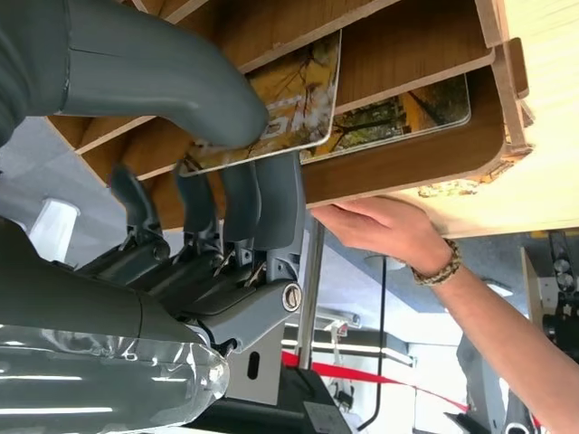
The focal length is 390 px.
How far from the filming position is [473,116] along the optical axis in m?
0.108

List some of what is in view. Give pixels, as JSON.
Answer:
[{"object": "glossy printed card", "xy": [290, 95]}]

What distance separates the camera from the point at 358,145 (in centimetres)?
12.8

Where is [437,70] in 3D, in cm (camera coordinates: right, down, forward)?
(3.5, -3.5, 9.6)

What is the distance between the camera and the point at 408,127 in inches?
4.56

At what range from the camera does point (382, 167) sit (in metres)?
0.127

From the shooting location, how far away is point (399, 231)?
421 millimetres

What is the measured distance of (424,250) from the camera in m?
0.424

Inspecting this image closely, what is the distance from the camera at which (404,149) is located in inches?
4.80

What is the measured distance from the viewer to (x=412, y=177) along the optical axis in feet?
0.384
